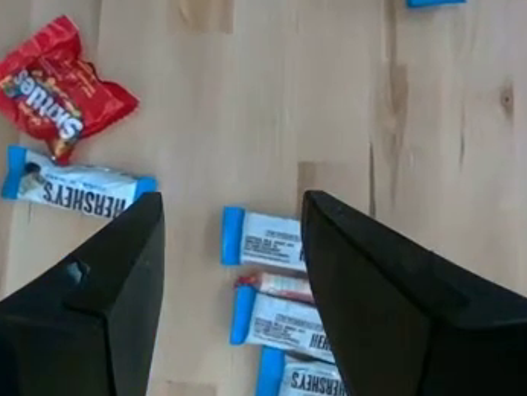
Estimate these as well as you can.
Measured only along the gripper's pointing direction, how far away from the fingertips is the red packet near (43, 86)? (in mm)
201

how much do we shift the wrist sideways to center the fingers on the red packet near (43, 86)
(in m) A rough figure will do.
0.11 left

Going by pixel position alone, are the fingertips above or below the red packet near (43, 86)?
below

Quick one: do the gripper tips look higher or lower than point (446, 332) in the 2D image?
higher

